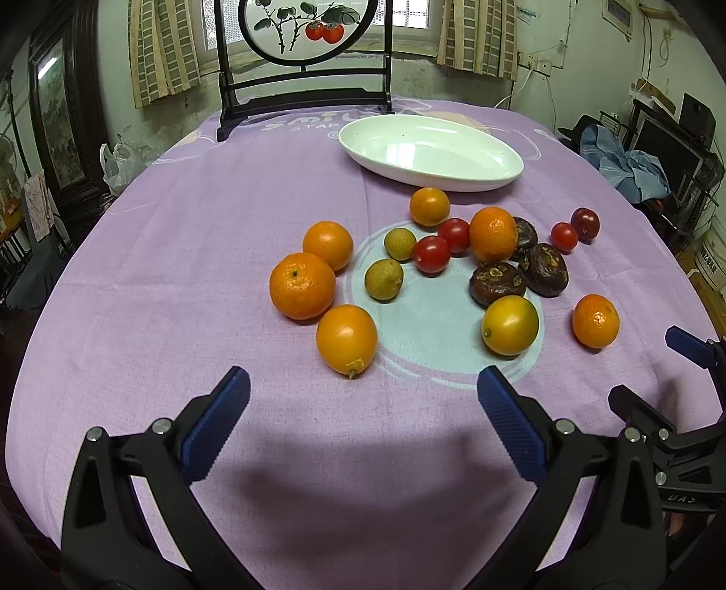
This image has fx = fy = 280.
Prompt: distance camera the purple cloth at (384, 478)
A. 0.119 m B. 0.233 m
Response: A. 0.119 m

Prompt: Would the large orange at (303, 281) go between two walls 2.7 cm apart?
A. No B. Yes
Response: A. No

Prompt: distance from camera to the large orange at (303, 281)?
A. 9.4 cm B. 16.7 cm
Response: B. 16.7 cm

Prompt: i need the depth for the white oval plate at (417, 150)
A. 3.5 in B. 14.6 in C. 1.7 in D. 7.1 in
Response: B. 14.6 in

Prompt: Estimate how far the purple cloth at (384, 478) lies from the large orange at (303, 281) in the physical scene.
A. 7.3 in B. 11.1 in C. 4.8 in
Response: C. 4.8 in

